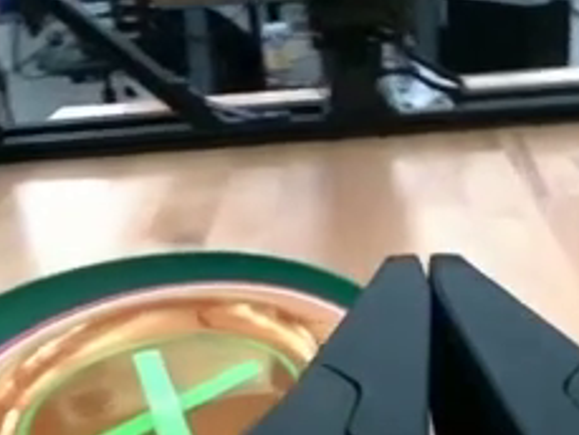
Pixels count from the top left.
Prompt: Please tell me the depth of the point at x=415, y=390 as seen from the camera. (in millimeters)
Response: Depth: 69 mm.

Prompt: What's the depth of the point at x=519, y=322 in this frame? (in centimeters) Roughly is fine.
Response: About 8 cm from the camera.

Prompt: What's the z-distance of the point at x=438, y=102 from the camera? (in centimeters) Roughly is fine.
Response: It's about 71 cm away.

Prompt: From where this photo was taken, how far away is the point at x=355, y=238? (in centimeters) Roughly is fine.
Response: Depth: 51 cm.

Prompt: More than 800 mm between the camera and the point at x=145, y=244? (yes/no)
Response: No.

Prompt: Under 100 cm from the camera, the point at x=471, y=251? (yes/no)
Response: Yes.

